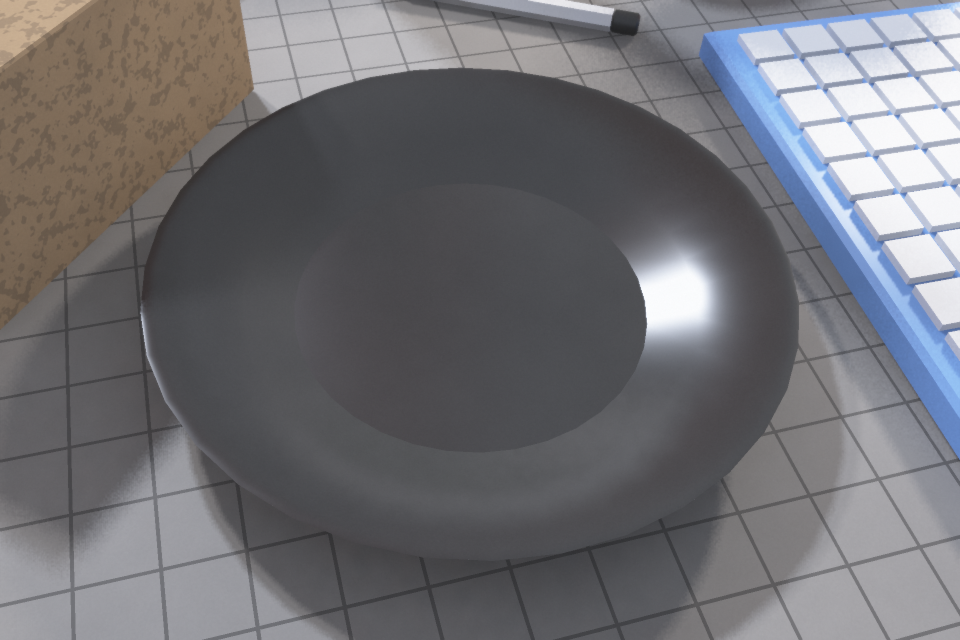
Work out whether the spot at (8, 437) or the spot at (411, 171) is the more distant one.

The spot at (411, 171)

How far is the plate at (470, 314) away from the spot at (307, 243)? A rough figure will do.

About 6 centimeters

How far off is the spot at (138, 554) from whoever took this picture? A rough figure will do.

About 26 centimeters

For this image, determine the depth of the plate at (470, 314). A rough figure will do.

About 31 centimeters

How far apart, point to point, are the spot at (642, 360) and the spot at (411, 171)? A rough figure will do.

About 11 centimeters

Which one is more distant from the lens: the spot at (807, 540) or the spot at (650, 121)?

The spot at (650, 121)

